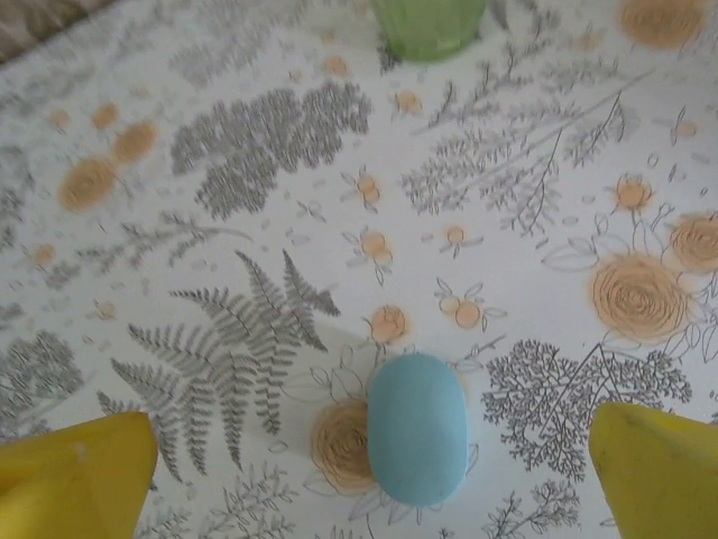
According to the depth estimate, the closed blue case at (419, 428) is 0.173 m from the camera.
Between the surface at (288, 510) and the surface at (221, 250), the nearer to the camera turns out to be the surface at (288, 510).
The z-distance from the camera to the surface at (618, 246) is 0.211 m.
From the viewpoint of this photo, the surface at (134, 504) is 0.088 m away.
